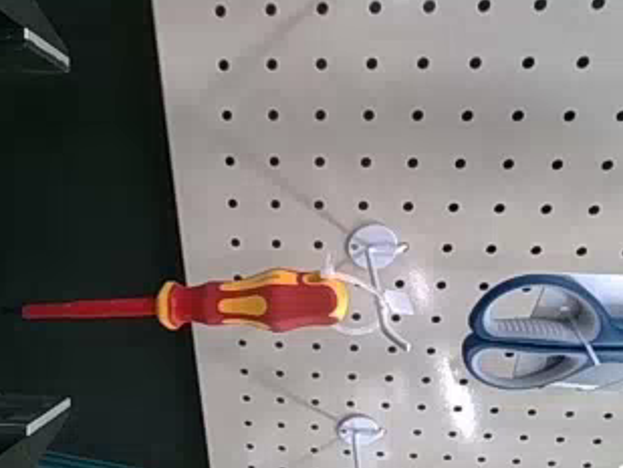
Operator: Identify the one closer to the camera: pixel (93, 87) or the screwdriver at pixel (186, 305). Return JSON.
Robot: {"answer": "screwdriver at pixel (186, 305)"}
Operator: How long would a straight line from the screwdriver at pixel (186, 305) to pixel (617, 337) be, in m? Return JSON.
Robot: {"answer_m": 0.212}
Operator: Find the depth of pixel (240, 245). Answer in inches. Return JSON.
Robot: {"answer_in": 12.0}
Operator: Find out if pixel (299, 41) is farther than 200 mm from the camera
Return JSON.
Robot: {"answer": true}
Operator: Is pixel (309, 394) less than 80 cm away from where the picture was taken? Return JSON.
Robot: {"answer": true}
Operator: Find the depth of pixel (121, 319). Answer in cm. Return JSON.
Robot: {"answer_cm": 35.6}
